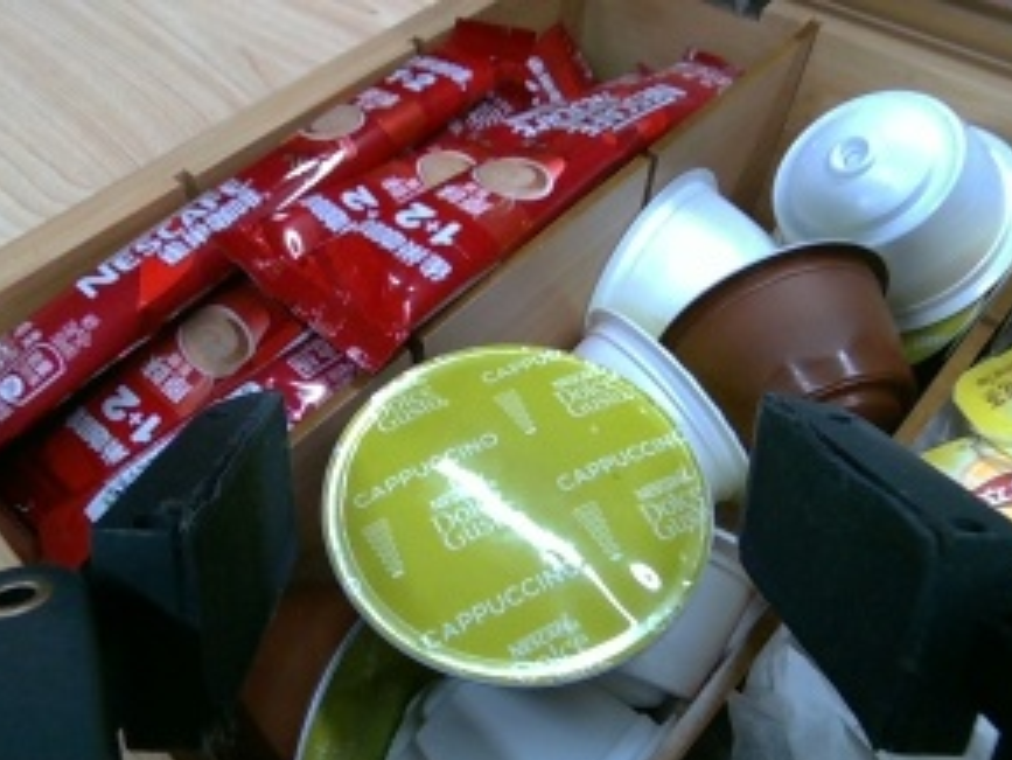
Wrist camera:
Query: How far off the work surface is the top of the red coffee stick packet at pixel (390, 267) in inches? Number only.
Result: 3.3
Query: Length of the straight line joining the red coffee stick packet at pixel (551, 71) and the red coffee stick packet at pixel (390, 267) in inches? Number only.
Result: 4.5
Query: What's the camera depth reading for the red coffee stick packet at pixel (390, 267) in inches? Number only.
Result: 5.1
